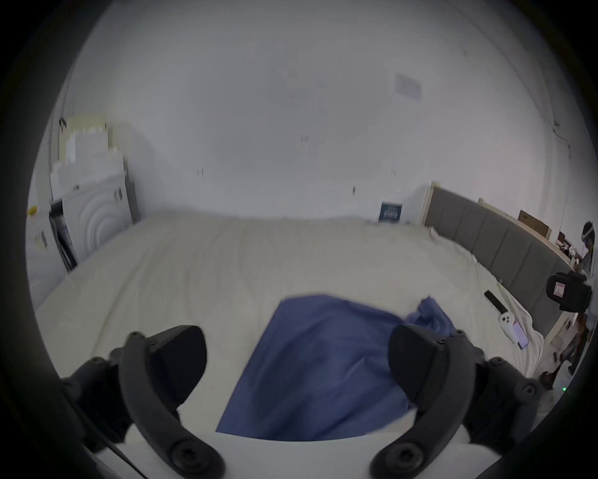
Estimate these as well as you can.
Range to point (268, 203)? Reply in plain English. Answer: 1.095 meters or so.
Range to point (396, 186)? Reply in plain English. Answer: 1.090 meters or so.
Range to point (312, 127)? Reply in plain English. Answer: 0.906 meters or so.
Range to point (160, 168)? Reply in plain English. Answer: 0.918 meters or so.
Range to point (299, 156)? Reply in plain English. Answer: 0.981 meters or so.
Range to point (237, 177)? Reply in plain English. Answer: 1.009 meters or so.
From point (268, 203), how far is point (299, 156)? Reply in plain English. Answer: It comes to 0.345 meters.
